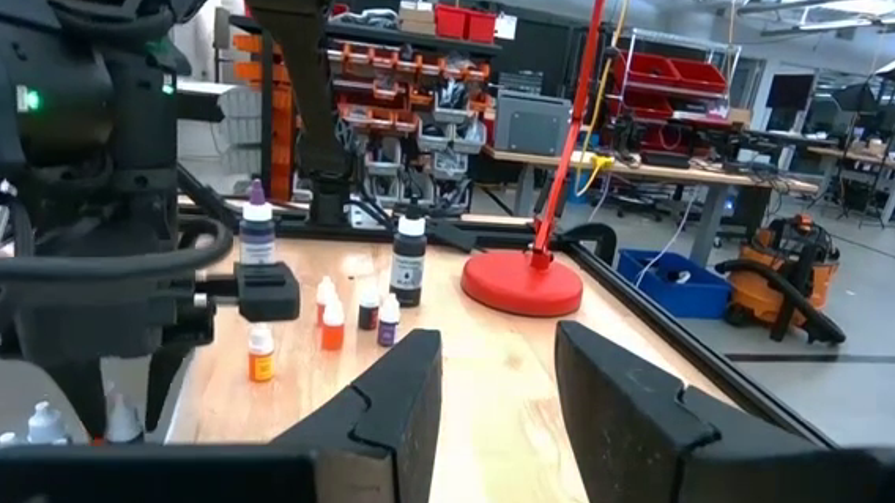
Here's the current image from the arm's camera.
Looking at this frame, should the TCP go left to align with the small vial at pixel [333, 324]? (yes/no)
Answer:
Yes.
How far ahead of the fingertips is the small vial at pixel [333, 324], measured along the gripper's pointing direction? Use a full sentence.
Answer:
Depth-wise, along the approach, the small vial at pixel [333, 324] lies in front of the fingers by 29.8 centimetres.
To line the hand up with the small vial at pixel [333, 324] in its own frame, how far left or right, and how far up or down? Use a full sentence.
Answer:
The in-plane displacement from the gripper axis to the small vial at pixel [333, 324] amounts to 11.3 centimetres left and 15.5 centimetres down.
